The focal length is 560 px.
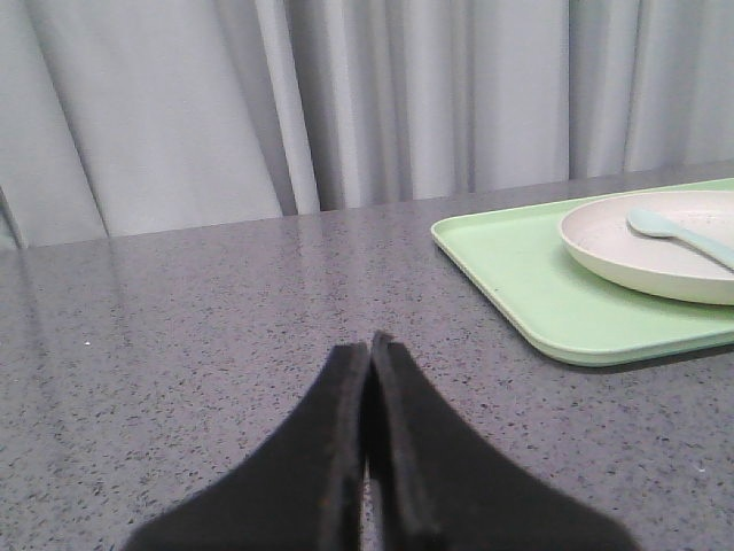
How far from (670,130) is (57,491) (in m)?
0.69

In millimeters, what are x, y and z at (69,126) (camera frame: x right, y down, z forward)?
(-311, -128, 591)

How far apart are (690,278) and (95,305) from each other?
16.54 inches

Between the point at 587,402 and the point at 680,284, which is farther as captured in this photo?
the point at 680,284

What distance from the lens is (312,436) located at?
3.13 inches

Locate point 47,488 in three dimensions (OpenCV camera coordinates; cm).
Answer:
(-14.2, 10.5, 25.1)

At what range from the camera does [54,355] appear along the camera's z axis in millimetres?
374

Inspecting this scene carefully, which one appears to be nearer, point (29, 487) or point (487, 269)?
point (29, 487)

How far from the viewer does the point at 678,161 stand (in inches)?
26.88

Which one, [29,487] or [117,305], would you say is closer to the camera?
[29,487]

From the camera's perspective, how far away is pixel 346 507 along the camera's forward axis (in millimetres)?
70

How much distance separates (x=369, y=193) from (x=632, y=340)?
0.40 metres

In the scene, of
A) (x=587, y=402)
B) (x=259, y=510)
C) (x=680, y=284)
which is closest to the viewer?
(x=259, y=510)

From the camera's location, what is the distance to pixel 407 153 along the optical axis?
2.158 feet

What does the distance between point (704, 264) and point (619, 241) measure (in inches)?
2.74

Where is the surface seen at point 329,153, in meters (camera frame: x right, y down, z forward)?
(-0.044, -0.111, 0.647)

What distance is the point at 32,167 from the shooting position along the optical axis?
590 millimetres

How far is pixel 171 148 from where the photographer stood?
1.992 ft

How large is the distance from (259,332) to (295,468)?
1.021 ft

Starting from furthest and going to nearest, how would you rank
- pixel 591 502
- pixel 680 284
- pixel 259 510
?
pixel 680 284 > pixel 591 502 > pixel 259 510

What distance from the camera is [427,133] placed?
2.086 ft

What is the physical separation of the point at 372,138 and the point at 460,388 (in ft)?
1.35

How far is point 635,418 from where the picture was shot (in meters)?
0.25
